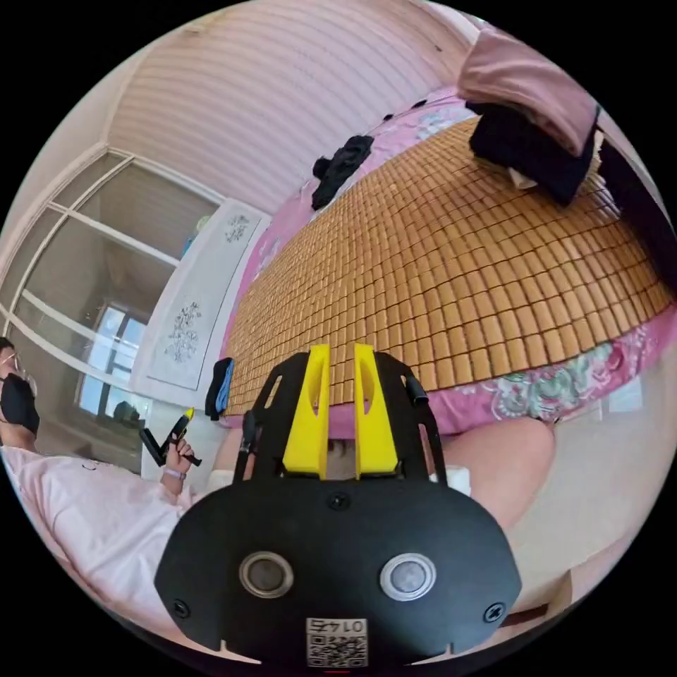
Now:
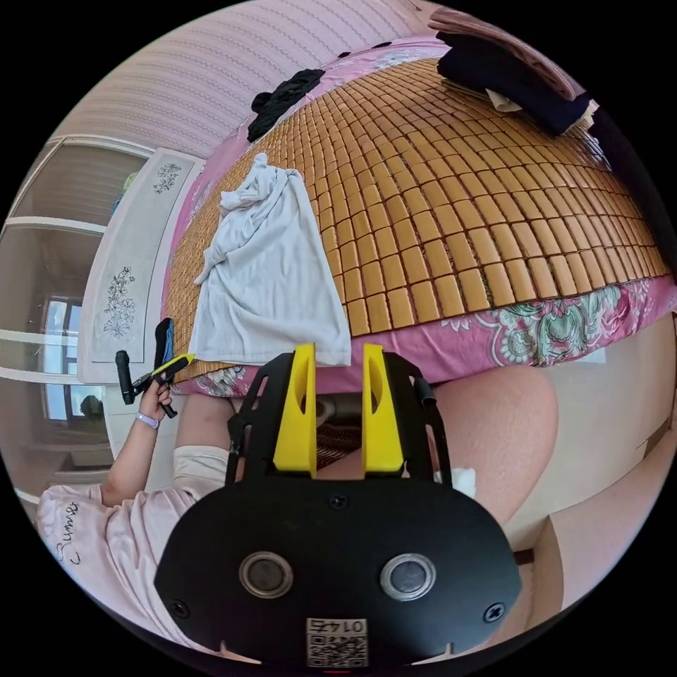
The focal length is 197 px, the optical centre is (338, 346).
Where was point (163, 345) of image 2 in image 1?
[221, 380]
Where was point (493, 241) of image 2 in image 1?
[500, 326]
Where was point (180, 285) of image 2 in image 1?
[245, 331]
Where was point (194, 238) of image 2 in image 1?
[262, 292]
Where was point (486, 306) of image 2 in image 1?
[489, 376]
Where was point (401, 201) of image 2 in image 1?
[436, 293]
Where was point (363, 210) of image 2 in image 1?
[408, 299]
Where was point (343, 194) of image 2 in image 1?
[393, 283]
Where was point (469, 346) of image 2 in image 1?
[474, 405]
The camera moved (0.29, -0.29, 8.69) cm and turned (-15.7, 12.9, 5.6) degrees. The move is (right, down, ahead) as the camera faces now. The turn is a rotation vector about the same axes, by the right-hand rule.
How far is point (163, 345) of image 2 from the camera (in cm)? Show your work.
In image 1: (221, 380)
Lens distortion: too large to triangulate
Estimated depth ≈ 62.8 cm
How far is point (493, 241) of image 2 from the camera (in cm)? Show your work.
In image 1: (500, 326)
Lens distortion: too large to triangulate
Estimated depth ≈ 13.4 cm
